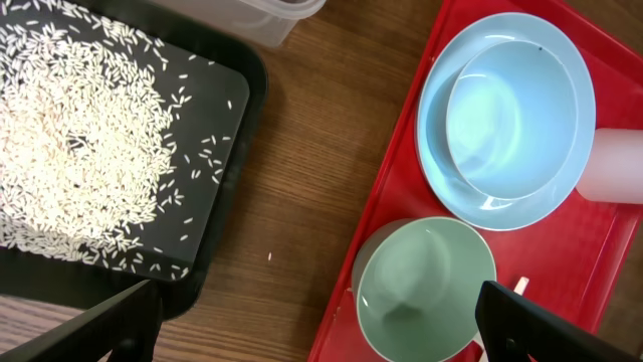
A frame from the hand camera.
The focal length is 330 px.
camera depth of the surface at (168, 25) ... 8.2in.
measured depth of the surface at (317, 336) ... 10.8in.
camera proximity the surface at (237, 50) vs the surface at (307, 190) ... The surface at (237, 50).
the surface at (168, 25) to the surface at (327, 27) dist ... 4.5in.
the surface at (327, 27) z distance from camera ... 9.9in.
